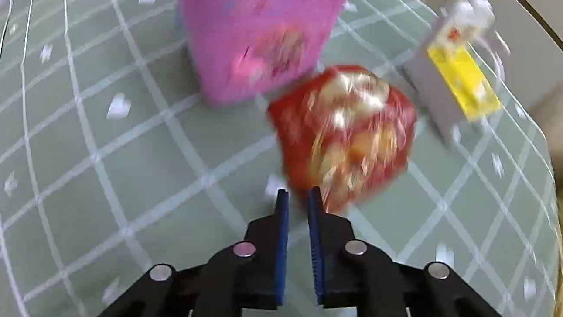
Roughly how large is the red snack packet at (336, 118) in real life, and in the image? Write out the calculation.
Real size ≈ 6.9 cm
Endpoints: (313, 76), (376, 190)
Size in pixels = √((376 − 313)² + (190 − 76)²) = 130 px
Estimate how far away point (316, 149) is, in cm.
12.6
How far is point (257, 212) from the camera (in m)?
0.122
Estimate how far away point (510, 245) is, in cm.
13.7
